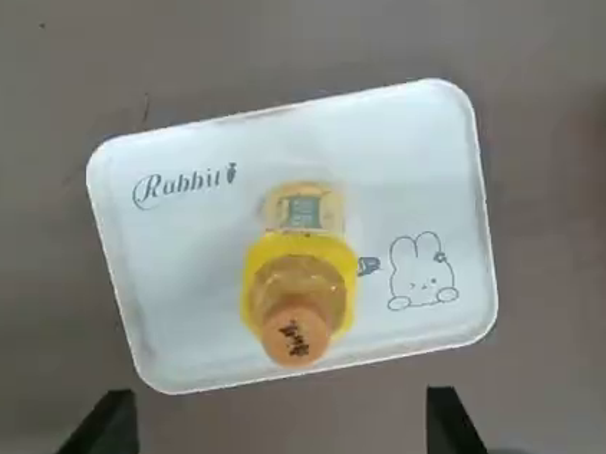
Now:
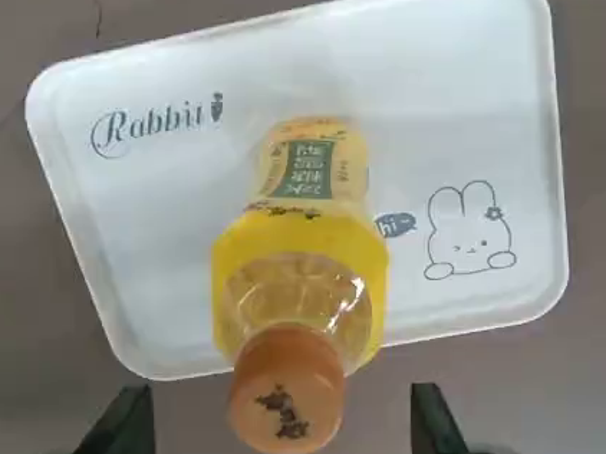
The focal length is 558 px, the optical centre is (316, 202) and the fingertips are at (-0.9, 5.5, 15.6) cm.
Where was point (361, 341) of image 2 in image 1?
[338, 320]
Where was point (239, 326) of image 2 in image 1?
[262, 301]
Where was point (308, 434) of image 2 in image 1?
[308, 353]
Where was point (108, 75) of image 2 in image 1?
[150, 148]
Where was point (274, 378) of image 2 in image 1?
[291, 313]
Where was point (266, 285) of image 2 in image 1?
[280, 274]
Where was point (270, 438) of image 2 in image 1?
[285, 356]
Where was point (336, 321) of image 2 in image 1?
[326, 294]
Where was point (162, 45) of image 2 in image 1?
[191, 127]
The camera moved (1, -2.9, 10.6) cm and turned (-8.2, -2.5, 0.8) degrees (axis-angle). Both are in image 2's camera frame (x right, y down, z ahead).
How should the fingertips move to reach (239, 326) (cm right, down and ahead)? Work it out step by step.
Match in image 1: (262, 301)
Lens distortion: small
Without the rotation = (262, 301) rotated by (8.2, 2.5, -0.8) degrees = (288, 220)
Parallax in y = 220 - 326 = -106 px
Pixels from centre = 220 - 202 = 18 px
Depth = (focal length · move down - pixels from centre · move ahead) / parallax = (558 · (-2.9) - 18 · 10.6) / (-106) = (-1618.2 - 190.8) / (-106) = -1809 / (-106) = 17.1 cm
Right of the camera = (x - centre x) · depth / focal length = (239 - 316) · 17.1 / 558 = -2.4 cm
Down from the camera = (y - centre y) · depth / focal length = (326 - 202) · 17.1 / 558 = 3.8 cm
Offset = (right, down, depth) - fingertips = (-2.4, 3.8, 17.1) - (-0.9, 5.5, 15.6) = (-1.5, -1.7, 1.5) cm
Would closing now pinch that exact spot? no
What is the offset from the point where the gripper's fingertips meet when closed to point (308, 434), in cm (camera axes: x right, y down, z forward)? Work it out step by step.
Match in image 1: (308, 353)
Lens distortion: small
Without the rotation = (308, 353) rotated by (8.2, 2.5, -0.8) degrees = (334, 270)
Parallax in y = 270 - 434 = -164 px
Pixels from centre = 270 - 202 = 68 px
Depth = (focal length · move down - pixels from centre · move ahead) / parallax = (558 · (-2.9) - 68 · 10.6) / (-164) = (-1618.2 - 720.8) / (-164) = -2339 / (-164) = 14.3 cm
Right of the camera = (x - centre x) · depth / focal length = (308 - 316) · 14.3 / 558 = -0.2 cm
Down from the camera = (y - centre y) · depth / focal length = (434 - 202) · 14.3 / 558 = 5.9 cm
Offset = (right, down, depth) - fingertips = (-0.2, 5.9, 14.3) - (-0.9, 5.5, 15.6) = (0.7, 0.4, -1.3) cm
Would closing now pinch that exact spot? yes
